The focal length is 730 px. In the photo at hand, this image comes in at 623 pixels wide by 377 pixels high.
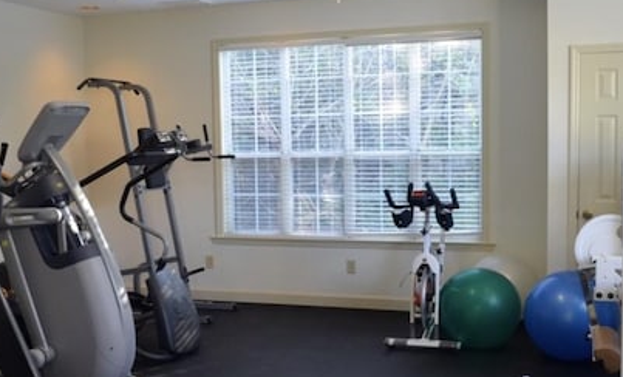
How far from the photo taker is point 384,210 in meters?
6.02

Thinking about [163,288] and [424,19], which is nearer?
[163,288]

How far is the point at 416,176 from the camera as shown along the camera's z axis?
234 inches

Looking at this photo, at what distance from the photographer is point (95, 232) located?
157 inches

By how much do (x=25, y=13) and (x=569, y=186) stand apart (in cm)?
438

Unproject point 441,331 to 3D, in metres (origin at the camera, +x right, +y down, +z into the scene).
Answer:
(0.87, 0.96, 5.03)

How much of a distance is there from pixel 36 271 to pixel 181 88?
108 inches

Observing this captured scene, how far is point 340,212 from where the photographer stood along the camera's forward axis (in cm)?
613

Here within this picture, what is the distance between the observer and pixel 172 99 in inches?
250

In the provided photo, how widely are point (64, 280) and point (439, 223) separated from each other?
252 cm

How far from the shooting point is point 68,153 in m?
6.40

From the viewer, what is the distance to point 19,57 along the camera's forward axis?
574 cm

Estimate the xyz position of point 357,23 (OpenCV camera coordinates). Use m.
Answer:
(0.37, -1.32, 5.91)

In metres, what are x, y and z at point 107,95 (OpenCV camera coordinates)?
(-1.86, -0.85, 6.53)

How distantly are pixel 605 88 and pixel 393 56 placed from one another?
1621 mm

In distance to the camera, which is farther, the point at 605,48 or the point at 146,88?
the point at 146,88

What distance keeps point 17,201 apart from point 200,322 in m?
1.93

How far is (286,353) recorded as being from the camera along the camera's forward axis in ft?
16.0

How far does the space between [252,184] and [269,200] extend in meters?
0.20

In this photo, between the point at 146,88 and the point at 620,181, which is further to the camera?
the point at 146,88

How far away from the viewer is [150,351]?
4870 millimetres
